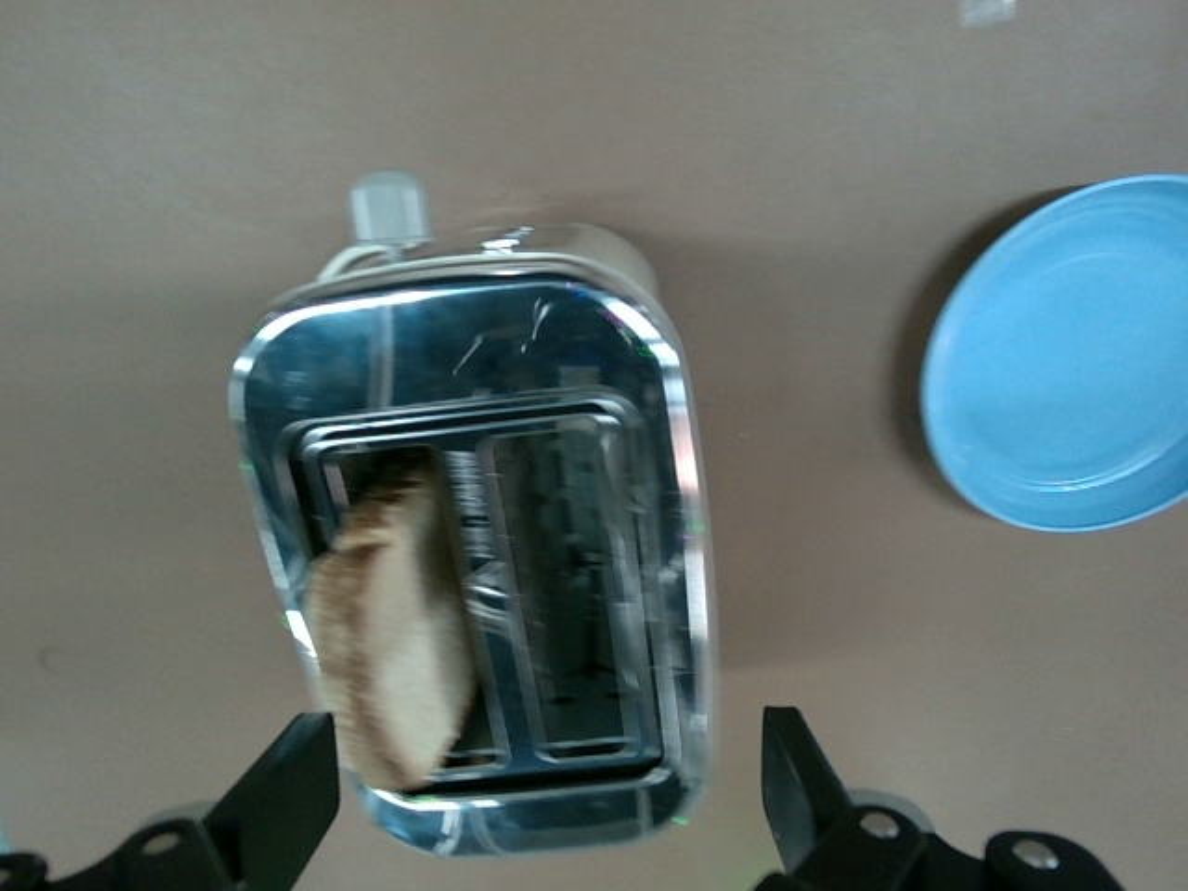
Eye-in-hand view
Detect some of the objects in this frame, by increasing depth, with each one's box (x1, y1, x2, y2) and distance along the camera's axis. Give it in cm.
silver toaster: [230, 173, 715, 856], 22.6 cm
bread slice: [304, 468, 477, 791], 22.9 cm
blue plate: [923, 174, 1188, 531], 40.4 cm

